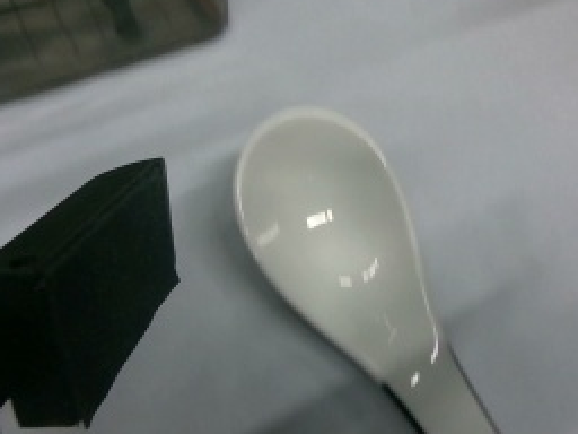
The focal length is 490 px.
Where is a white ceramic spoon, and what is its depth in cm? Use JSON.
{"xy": [321, 206], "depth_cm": 12.8}
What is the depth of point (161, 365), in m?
0.113
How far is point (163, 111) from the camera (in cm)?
14.8
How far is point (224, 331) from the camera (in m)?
0.119
